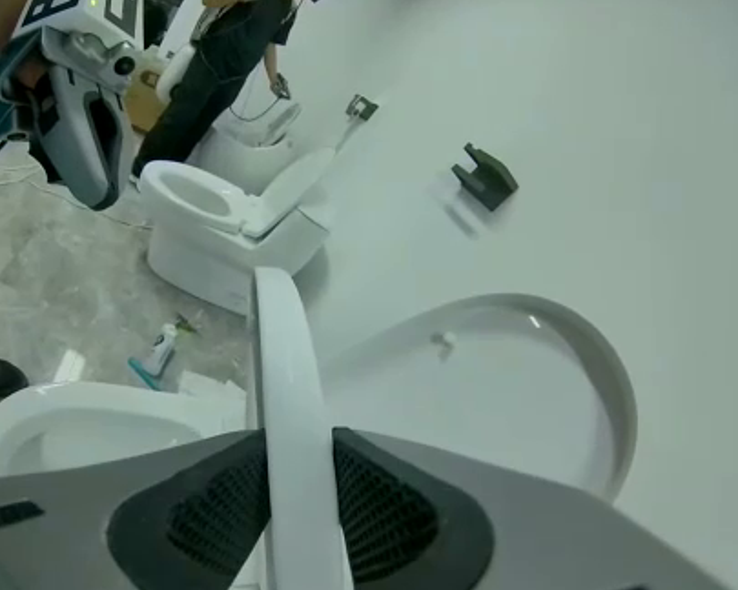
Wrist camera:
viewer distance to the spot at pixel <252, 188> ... 176.5 centimetres
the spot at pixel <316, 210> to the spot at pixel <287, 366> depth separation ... 86.3 centimetres
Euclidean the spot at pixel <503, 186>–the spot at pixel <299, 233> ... 67.3 centimetres
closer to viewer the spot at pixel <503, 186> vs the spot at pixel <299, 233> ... the spot at pixel <503, 186>
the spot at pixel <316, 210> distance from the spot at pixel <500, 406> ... 86.0 centimetres
